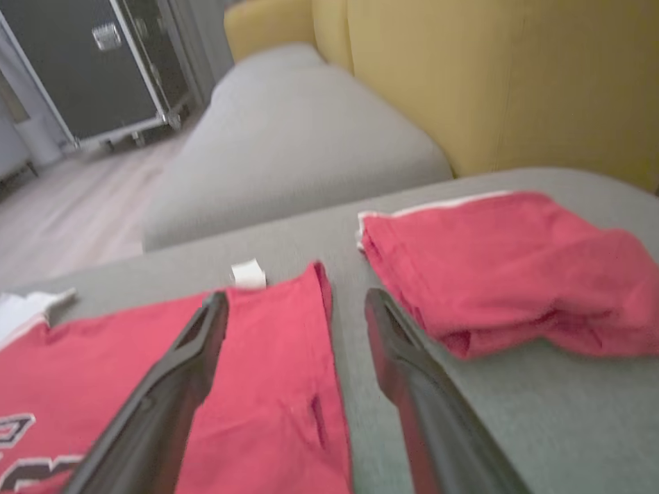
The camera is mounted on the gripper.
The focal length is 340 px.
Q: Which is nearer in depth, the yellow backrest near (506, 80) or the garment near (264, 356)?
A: The garment.
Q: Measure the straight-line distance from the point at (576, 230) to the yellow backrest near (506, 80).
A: 30.8 cm.
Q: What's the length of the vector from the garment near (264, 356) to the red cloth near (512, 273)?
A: 15.7 cm.
